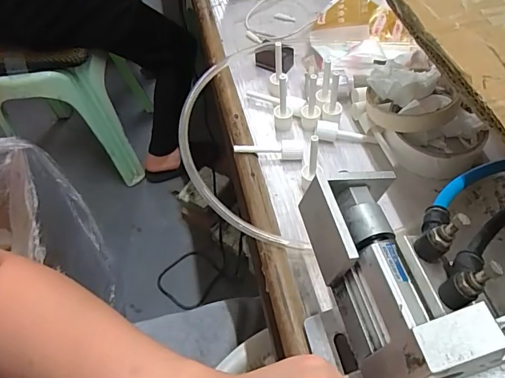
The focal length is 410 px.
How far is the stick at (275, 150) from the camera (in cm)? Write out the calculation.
Edges: (233, 150), (304, 150)
Physical size: about 6.7 cm
Size in pixels = 304 - 233 = 71 px
Distance = focal length * physical size / size in pixels = 410 * 6.7 / 71 = 38.7 cm
